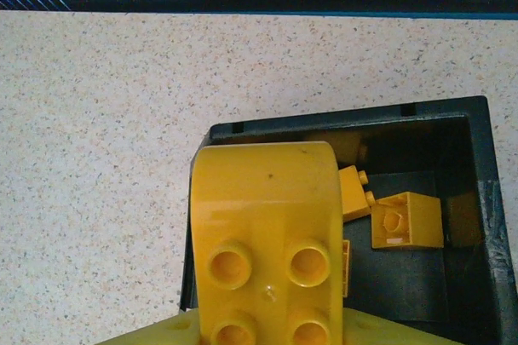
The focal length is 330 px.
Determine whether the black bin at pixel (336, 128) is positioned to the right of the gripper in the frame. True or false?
True.

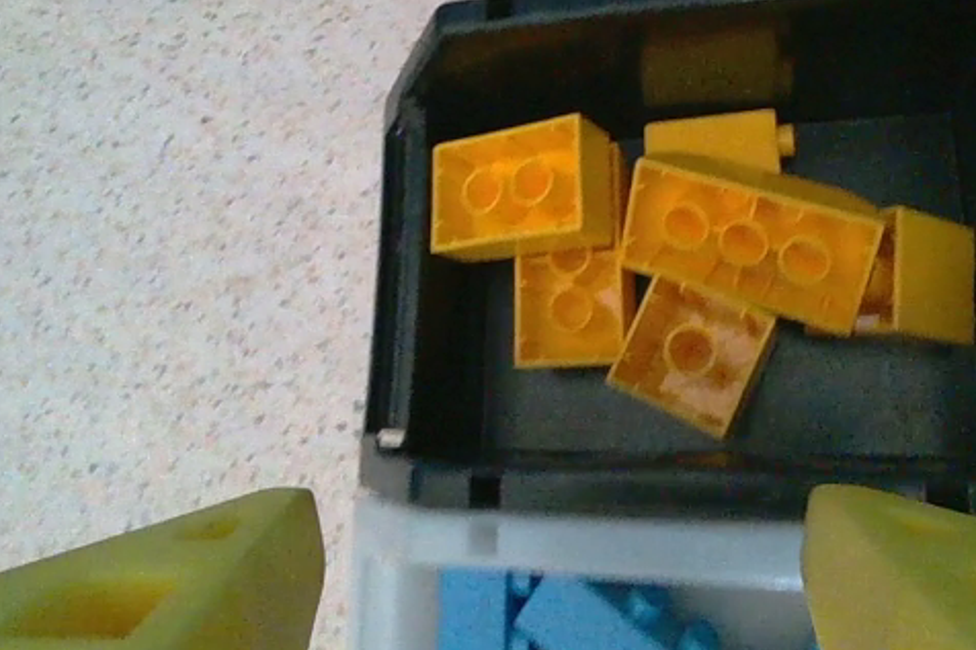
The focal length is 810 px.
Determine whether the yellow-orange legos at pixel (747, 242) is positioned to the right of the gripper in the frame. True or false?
True.

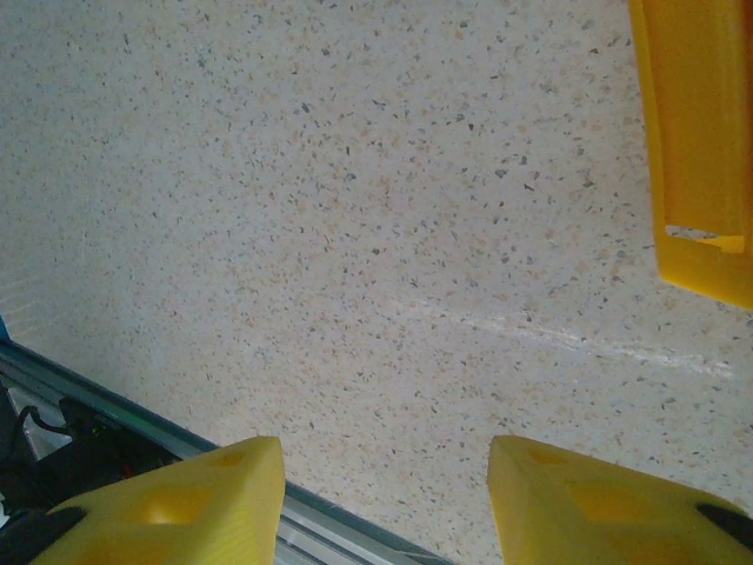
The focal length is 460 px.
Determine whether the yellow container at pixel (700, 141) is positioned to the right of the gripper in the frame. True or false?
True.

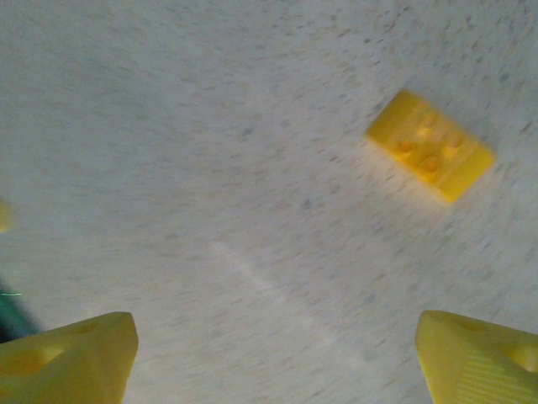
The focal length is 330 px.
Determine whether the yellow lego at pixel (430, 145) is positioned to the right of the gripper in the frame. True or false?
True.

